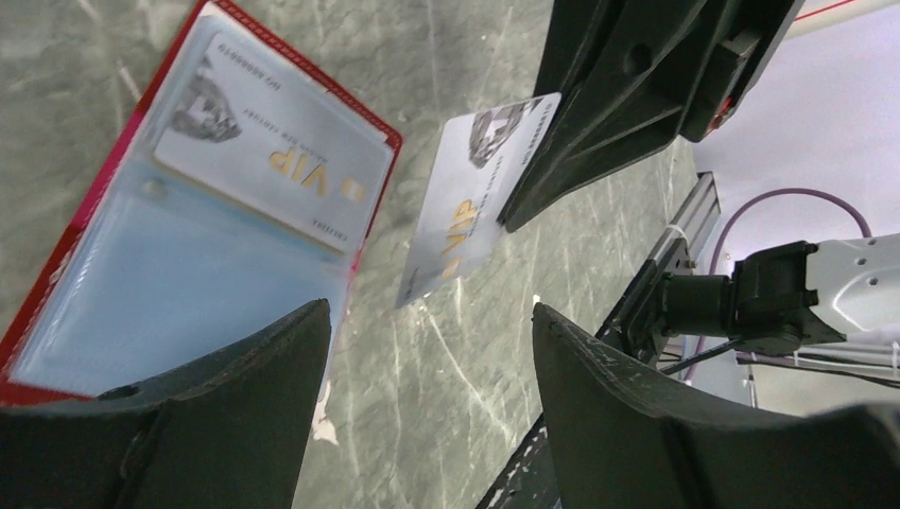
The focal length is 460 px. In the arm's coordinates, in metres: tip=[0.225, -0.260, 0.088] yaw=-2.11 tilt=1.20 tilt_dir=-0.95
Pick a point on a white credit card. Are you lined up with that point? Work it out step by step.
White credit card: pixel (491, 138)
Spot straight below the gripper: (310, 312)
Gap right in the picture ~ 0.002 m
Gap up in the picture ~ 0.054 m
Picture right, in the arm's axes = (cos(yaw), sin(yaw)) = (cos(-2.11), sin(-2.11)) = (-0.513, -0.858)
Picture up, in the arm's axes = (-sin(yaw), cos(yaw)) = (0.858, -0.513)
Move = gap right * picture right + gap up * picture up = 0.002 * (-0.513, -0.858) + 0.054 * (0.858, -0.513) = (0.045, -0.029) m
New position = tip + move = (0.225, -0.260) + (0.045, -0.029) = (0.270, -0.289) m
Distance to move = sqrt(0.045**2 + (-0.029)**2) = 0.054 m
Lined up (within 0.02 m)? 0.054 >= 0.02, so no
